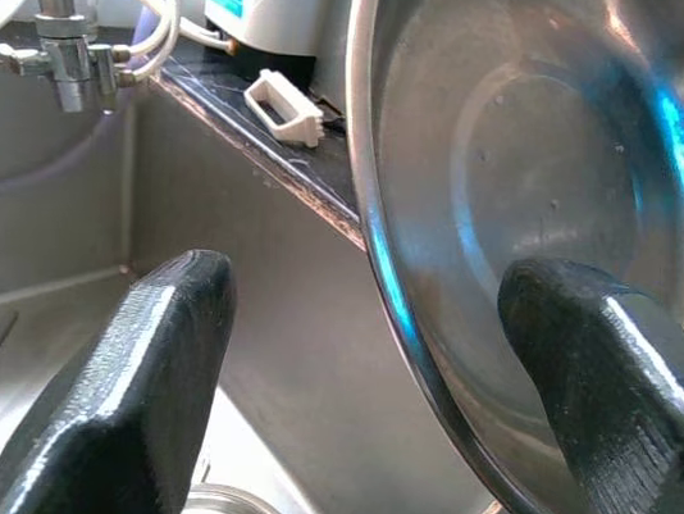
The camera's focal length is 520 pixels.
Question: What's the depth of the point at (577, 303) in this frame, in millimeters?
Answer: 77 mm

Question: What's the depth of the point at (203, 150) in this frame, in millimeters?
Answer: 379 mm

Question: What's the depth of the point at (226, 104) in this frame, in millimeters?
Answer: 378 mm

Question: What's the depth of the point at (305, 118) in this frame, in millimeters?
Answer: 348 mm

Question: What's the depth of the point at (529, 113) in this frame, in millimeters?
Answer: 158 mm

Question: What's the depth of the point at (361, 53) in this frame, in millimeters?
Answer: 94 mm

